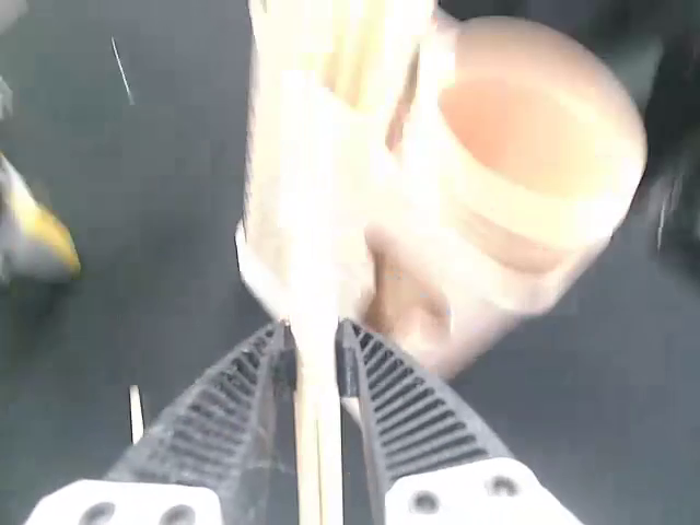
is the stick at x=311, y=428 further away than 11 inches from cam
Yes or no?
No.

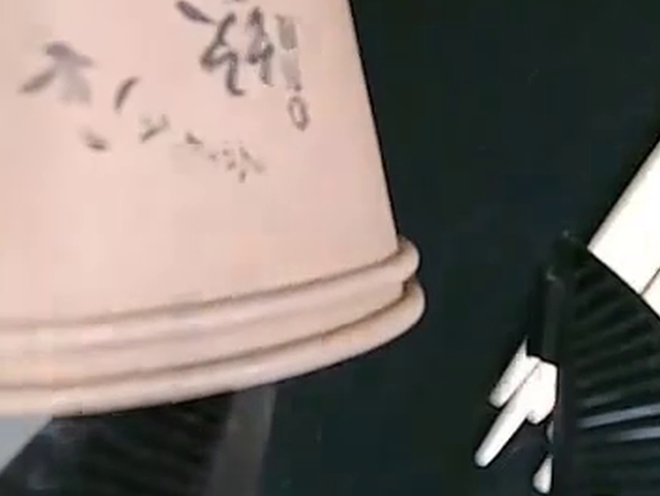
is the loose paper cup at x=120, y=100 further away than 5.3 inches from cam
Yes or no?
No.

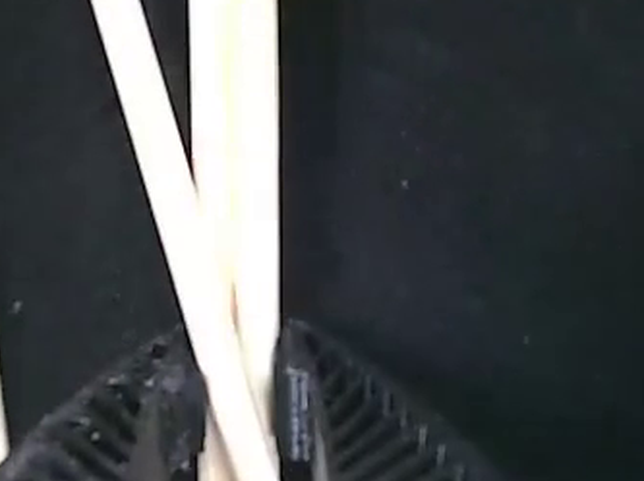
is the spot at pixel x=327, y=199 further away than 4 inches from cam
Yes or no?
Yes.

